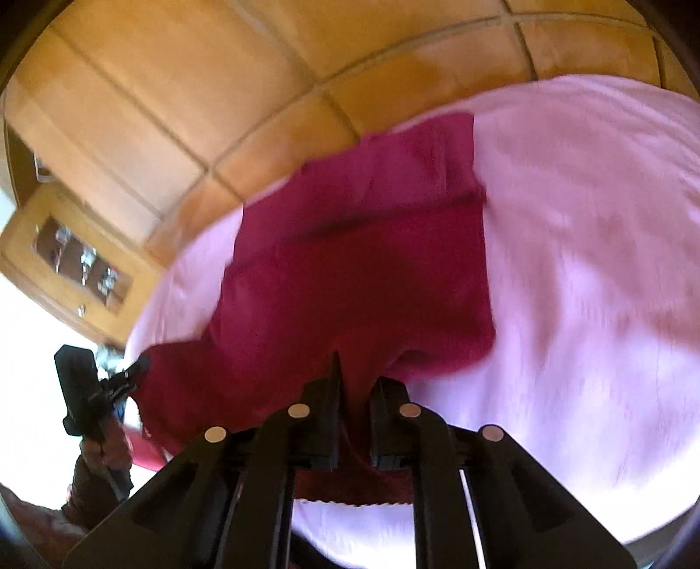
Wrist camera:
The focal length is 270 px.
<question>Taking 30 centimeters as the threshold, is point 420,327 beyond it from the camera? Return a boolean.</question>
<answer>false</answer>
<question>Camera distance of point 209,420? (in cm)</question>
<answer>25.0 centimeters, roughly.</answer>
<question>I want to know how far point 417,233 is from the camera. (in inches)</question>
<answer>Depth: 9.9 inches.</answer>
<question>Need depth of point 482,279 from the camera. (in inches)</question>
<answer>Looks like 7.8 inches.</answer>
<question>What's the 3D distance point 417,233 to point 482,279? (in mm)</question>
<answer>It comes to 81 millimeters.</answer>
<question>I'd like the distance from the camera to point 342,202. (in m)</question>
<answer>The camera is 0.327 meters from point 342,202.</answer>
